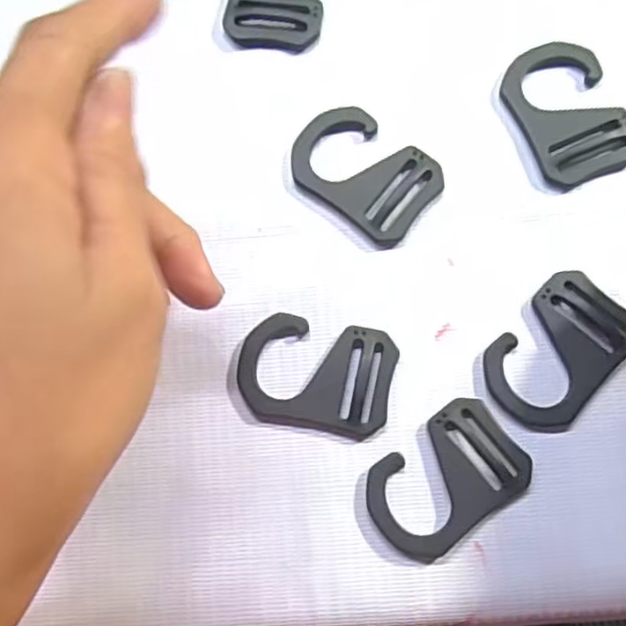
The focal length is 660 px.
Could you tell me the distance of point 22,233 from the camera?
0.131 meters

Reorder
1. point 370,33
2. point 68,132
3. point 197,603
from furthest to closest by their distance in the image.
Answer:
1. point 370,33
2. point 197,603
3. point 68,132

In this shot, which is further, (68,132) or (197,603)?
(197,603)

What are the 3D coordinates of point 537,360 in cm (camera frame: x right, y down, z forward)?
(7.2, 1.6, 21.1)

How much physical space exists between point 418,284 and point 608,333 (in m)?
0.062

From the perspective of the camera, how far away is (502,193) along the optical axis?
8.95 inches

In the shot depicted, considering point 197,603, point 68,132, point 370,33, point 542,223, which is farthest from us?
point 370,33

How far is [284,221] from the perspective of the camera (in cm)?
22.9

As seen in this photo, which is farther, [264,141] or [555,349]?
[264,141]

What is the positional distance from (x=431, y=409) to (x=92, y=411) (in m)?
0.112

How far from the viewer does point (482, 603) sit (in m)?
0.195

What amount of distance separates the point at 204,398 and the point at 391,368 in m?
0.062

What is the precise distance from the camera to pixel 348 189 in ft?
0.743

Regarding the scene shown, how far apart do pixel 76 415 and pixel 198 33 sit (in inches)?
6.59

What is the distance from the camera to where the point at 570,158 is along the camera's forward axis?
8.85 inches

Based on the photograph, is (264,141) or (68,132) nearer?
(68,132)

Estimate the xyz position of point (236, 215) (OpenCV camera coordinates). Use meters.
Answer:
(-0.026, -0.033, 0.229)

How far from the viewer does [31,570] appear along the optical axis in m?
0.136

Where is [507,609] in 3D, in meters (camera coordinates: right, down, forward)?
(0.060, 0.091, 0.194)

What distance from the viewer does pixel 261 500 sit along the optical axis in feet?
0.671

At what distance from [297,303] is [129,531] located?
9.1 centimetres

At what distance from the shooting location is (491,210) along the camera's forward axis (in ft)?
0.741

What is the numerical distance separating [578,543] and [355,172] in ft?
0.459
